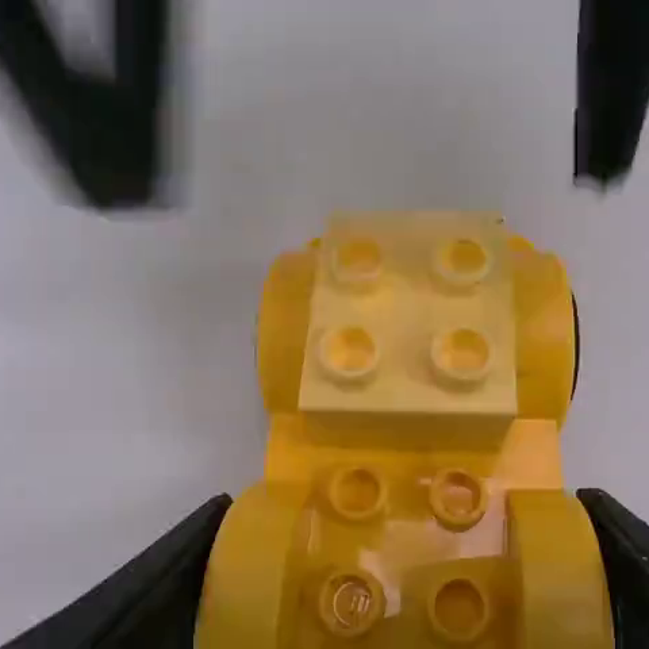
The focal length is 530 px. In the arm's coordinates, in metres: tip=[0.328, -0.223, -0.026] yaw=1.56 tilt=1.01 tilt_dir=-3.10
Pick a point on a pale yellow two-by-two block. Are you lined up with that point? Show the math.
Pale yellow two-by-two block: at (407, 311)
Spot straight below the gripper: (407, 521)
Offset right in the image ≈ 0.004 m
Offset up in the image ≈ 0.025 m
Image right, in the arm's axes = (cos(yaw), sin(yaw)) = (cos(1.56), sin(1.56)) = (0.011, 1.000)
Image up, in the arm's axes = (-sin(yaw), cos(yaw)) = (-1.000, 0.011)
Move = offset right · image right + offset up · image up = 0.004 · (0.011, 1.000) + 0.025 · (-1.000, 0.011) = (-0.025, 0.004) m
Target = tip + move = (0.328, -0.223) + (-0.025, 0.004) = (0.303, -0.219) m
Length of the move = √((-0.025)² + 0.004²) = 0.025 m
Lined up (within 0.02 m)? 0.025 ≥ 0.02, so no
